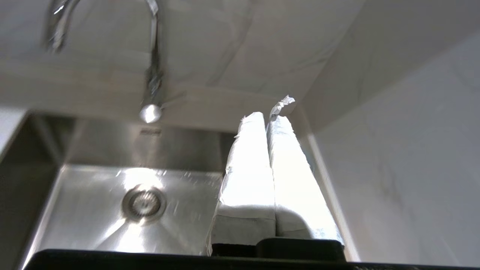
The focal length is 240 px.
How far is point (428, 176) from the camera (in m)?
0.36
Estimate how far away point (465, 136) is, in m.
0.32
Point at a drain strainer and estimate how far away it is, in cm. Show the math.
Position in the image: (144, 203)
Edges: (133, 188), (153, 220)
Apparent size = sqrt((153 - 133)^2 + (220 - 188)^2) = 38 px
Actual size: about 11.1 cm
Depth = focal length * actual size / apparent size = 240 * 11.1 / 38 = 70.1 cm
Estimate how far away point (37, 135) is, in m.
0.53
